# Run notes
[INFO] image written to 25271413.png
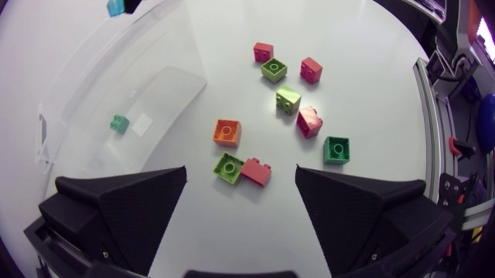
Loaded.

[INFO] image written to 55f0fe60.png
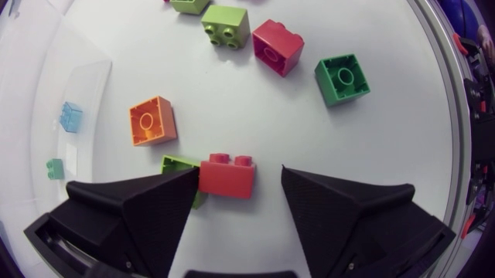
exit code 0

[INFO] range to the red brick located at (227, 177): 97 millimeters
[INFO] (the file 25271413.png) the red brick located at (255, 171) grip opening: 21 millimeters
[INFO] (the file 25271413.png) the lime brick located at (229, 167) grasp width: 32 millimeters
